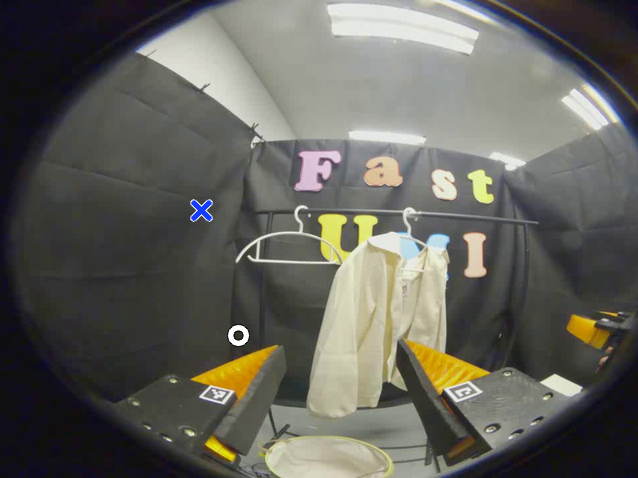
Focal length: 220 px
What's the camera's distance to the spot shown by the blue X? 101.4 cm
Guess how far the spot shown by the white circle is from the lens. 116.1 cm
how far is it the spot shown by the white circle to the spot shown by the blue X 88.5 cm
